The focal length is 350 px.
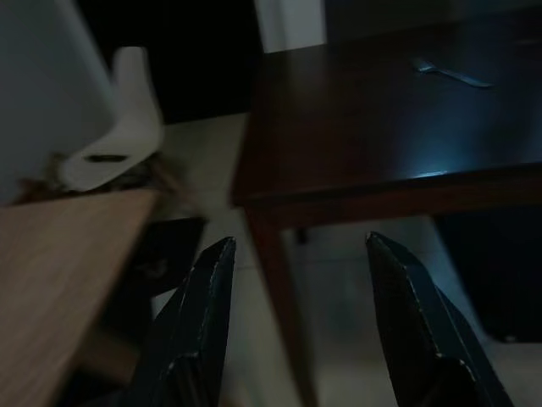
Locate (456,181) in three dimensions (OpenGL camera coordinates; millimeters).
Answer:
(193, 21, -360)

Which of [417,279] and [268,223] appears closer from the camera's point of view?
[417,279]

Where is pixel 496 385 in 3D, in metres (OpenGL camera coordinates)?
(0.040, -0.032, -0.060)

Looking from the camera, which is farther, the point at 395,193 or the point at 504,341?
the point at 504,341

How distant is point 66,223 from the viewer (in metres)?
0.417

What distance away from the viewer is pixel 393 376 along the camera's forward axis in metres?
0.084

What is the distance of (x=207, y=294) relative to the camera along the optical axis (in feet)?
0.254

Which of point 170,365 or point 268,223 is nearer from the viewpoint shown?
point 170,365

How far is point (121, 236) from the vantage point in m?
0.377

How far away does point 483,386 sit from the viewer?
0.198 ft

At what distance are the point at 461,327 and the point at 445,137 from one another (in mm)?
398

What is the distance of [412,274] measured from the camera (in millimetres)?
83

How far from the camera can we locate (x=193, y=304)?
0.077 metres

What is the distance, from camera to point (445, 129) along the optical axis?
0.430 meters

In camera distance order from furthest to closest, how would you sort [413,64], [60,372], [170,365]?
[413,64]
[60,372]
[170,365]

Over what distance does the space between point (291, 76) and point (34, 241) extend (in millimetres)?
582

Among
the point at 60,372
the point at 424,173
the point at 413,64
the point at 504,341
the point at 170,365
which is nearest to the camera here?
the point at 170,365

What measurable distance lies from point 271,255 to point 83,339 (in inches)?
9.27

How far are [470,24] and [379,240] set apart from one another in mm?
933

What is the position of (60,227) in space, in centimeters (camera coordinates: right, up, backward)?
(-25.4, -3.1, -41.1)

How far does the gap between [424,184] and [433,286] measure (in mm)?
316

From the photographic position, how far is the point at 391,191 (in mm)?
374

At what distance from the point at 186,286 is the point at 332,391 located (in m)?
0.874
